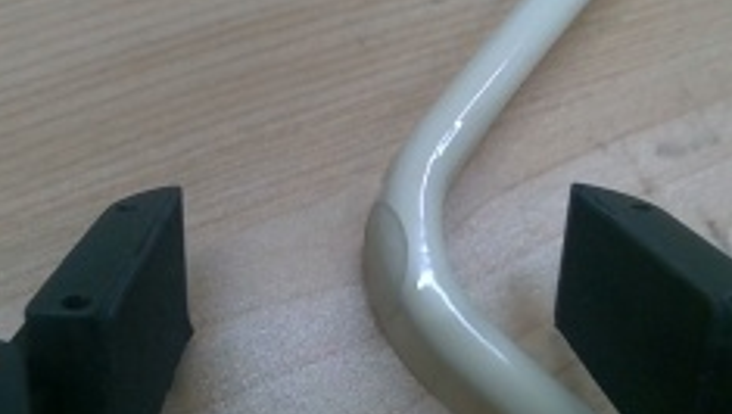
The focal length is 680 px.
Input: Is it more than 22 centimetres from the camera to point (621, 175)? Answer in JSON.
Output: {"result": false}
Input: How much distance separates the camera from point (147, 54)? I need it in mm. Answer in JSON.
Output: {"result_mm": 128}
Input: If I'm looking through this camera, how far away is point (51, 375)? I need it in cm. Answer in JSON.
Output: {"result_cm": 6.3}
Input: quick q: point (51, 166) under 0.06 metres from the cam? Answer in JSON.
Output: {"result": false}
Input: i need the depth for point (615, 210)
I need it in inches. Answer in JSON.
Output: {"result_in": 3.4}
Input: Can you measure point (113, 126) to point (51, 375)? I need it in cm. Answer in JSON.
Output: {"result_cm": 6.7}
